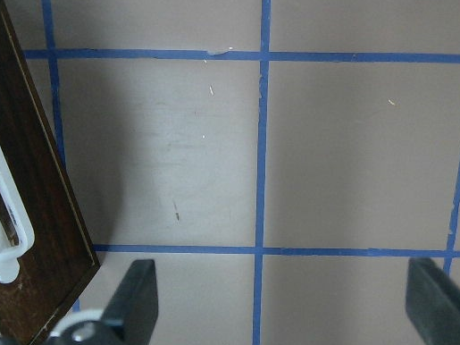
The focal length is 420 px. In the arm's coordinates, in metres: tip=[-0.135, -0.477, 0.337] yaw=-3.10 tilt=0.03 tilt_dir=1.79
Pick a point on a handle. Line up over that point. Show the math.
Handle: at (3, 256)
Going straight down, the gripper lands at: (266, 134)
Gap right in the image ≈ -0.219 m
Gap up in the image ≈ -0.072 m
Image right, in the arm's axes = (cos(yaw), sin(yaw)) = (cos(-3.10), sin(-3.10)) = (-0.999, -0.042)
Image up, in the arm's axes = (-sin(yaw), cos(yaw)) = (0.042, -0.999)
Move = gap right × image right + gap up × image up = -0.219 × (-0.999, -0.042) + (-0.072) × (0.042, -0.999) = (0.216, 0.081) m
Goal = tip + move = (-0.135, -0.477) + (0.216, 0.081) = (0.081, -0.396) m
Length of the move = √(0.216² + 0.081²) = 0.231 m
Lined up before the move (within 0.02 m)? 0.231 ≥ 0.02, so no
